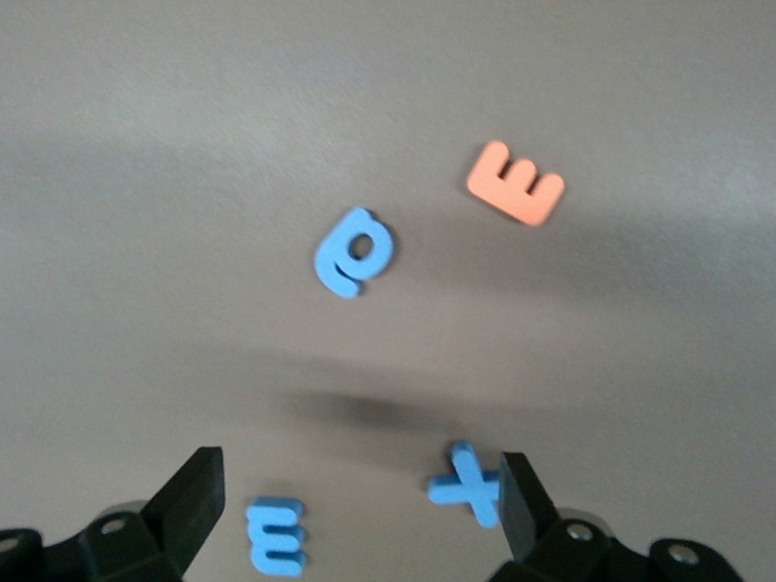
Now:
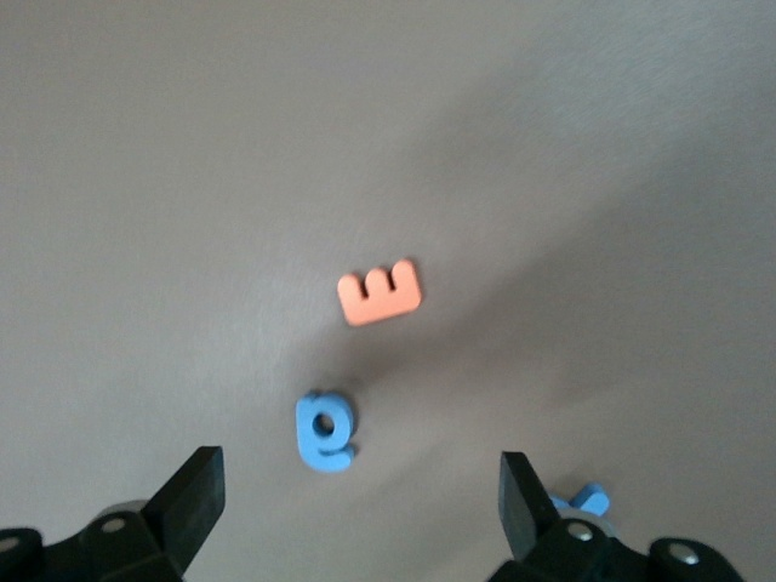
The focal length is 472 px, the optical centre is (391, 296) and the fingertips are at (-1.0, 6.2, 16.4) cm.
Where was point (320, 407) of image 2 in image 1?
[372, 230]
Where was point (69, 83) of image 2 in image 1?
out of view
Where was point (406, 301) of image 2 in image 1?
[529, 213]
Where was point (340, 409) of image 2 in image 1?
[386, 247]
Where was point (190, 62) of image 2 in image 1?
out of view
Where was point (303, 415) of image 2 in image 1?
[350, 224]
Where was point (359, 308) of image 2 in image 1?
[486, 181]
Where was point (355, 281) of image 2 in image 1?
[504, 156]
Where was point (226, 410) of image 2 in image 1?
[275, 156]
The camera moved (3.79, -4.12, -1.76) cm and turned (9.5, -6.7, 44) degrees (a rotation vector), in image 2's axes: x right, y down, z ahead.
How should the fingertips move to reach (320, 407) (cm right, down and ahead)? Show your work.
In image 1: (372, 230)
Lens distortion: small
With the camera's turn undone = (372, 230) rotated by (-9.5, 6.7, -44) degrees = (410, 313)
Disparity in y = 313 − 407 = -94 px
Pixels from centre = 313 − 296 = 17 px
Depth = (focal length × move down − pixels from centre × move ahead) / disparity = (472 × (-4.12) − 17 × (-1.76)) / (-94) = (-1944.64 − (-29.92)) / (-94) = -1914.72 / (-94) = 20.4 cm
Right of the camera = (x − centre x) × depth / focal length = (320 − 391) × 20.4 / 472 = -3.1 cm
Down from the camera = (y − centre y) × depth / focal length = (407 − 296) × 20.4 / 472 = 4.8 cm
Offset = (right, down, depth) − fingertips = (-3.1, 4.8, 20.4) − (-1.0, 6.2, 16.4) = (-2.1, -1.4, 4.0) cm
Would closing now pinch that exact spot? no
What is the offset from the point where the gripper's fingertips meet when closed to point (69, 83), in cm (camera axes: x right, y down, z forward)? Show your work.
In image 1: out of view, so can't triangulate
Depth by eye ≈ 20.2 cm
Right of the camera ≈ -14.0 cm
Down from the camera ≈ -9.2 cm
Offset = (right, down, depth) − fingertips = (-14.0, -9.2, 20.2) − (-1.0, 6.2, 16.4) = (-13.0, -15.4, 3.8) cm
Would closing now pinch that exact spot? no
